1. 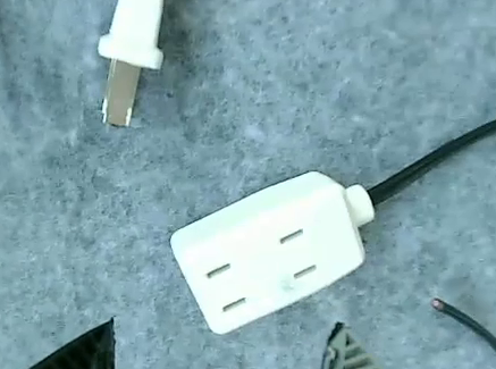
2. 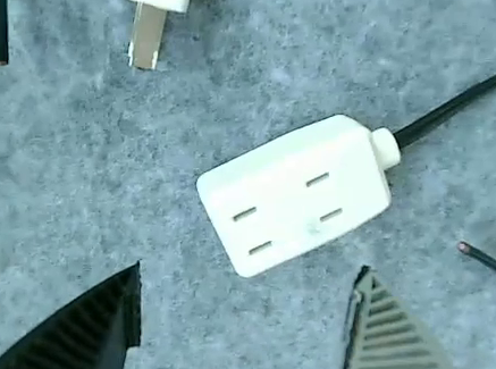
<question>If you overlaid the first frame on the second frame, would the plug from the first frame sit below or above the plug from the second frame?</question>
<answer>below</answer>
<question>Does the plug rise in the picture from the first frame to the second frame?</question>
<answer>yes</answer>
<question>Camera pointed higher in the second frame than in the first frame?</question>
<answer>no</answer>
